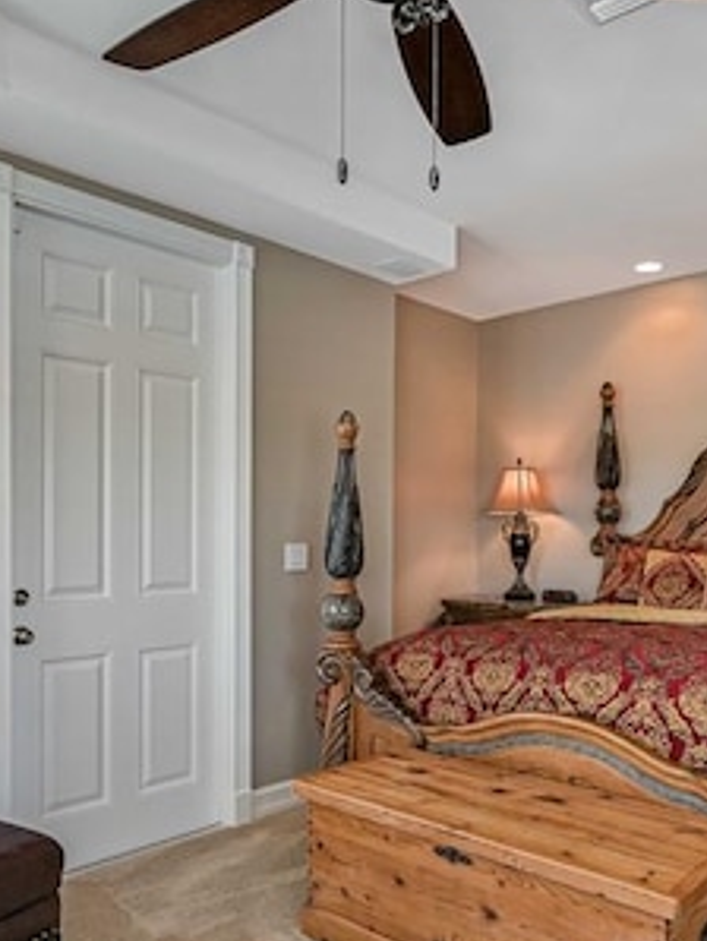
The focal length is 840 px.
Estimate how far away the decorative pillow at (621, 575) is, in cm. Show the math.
Opposite edges: (627, 539), (616, 603)
True span ≈ 33.2 cm
Span in pixels = sqrt((627 - 616)^2 + (603 - 539)^2) = 65 px
Distance from the camera = focal length * true span / span in pixels = 840 * 33.2 / 65 = 429.0 cm
